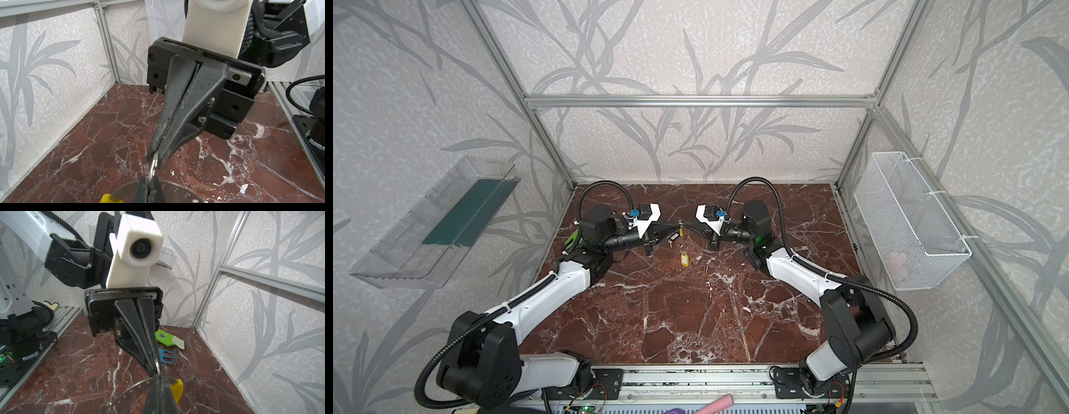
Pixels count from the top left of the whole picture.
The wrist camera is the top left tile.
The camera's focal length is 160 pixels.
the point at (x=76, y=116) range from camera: 62.1 cm
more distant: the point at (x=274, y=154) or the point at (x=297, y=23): the point at (x=274, y=154)
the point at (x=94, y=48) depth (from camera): 71.4 cm
